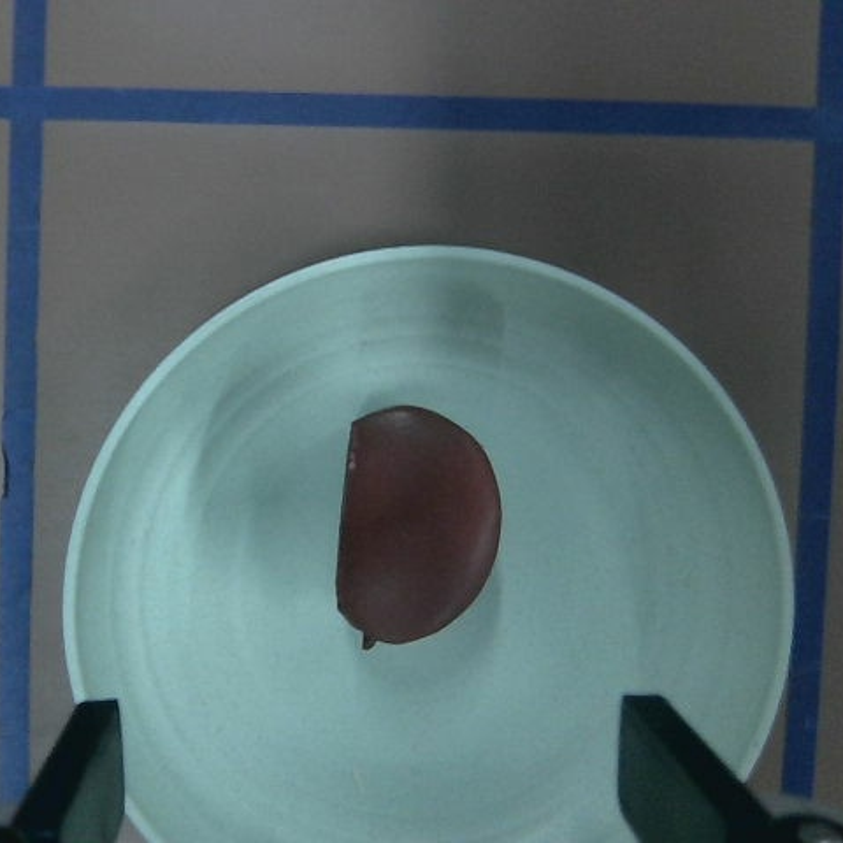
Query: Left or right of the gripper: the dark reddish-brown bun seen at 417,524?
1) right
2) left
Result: 1
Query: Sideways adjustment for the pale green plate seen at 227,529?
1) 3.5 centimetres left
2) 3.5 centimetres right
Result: 1
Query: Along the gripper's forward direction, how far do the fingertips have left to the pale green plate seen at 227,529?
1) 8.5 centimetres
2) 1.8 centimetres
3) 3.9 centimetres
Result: 1
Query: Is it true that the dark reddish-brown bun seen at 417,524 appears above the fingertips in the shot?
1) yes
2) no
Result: 1
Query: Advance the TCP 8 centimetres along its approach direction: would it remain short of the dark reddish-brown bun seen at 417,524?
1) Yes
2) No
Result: 2
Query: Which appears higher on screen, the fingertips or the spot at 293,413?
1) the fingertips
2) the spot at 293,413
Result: 2
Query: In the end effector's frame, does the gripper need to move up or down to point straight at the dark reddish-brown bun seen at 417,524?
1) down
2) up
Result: 2
